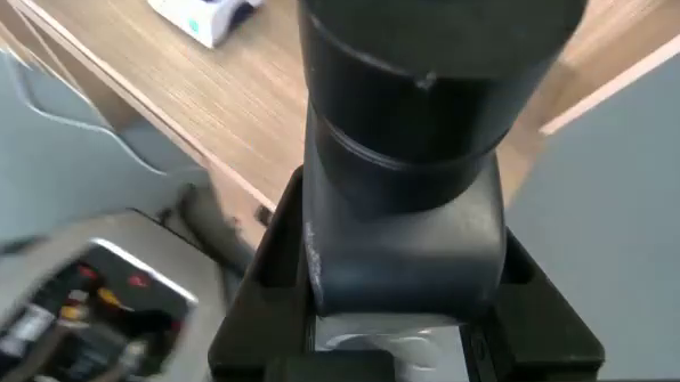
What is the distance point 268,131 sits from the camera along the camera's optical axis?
1.536 ft

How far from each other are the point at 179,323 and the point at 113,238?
0.251 meters

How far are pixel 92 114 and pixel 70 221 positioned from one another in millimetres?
343

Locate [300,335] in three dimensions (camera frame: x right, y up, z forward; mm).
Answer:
(-8, -28, 73)

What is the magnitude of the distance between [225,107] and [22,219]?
906 mm

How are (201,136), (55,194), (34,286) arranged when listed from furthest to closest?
(55,194), (34,286), (201,136)

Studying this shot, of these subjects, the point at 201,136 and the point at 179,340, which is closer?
the point at 201,136

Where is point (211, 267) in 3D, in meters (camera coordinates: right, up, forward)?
(-0.318, -0.190, 0.926)

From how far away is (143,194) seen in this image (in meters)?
1.094

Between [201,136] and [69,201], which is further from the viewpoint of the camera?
[69,201]

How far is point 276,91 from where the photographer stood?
19.30 inches

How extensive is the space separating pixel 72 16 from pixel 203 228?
0.717m

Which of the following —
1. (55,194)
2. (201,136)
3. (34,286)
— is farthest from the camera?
(55,194)

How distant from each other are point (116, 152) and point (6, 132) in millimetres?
297

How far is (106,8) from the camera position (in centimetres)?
47.5

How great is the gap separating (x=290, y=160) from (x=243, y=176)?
0.060 meters

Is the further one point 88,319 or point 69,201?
point 69,201

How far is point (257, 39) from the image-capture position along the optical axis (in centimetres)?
51.1

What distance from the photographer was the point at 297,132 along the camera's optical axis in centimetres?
47.7

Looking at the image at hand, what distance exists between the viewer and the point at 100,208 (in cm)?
105.4

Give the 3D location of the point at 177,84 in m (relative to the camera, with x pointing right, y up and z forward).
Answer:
(-0.200, 0.131, 0.461)

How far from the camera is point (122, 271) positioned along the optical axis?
2.827ft

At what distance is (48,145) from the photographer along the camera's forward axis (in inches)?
42.74
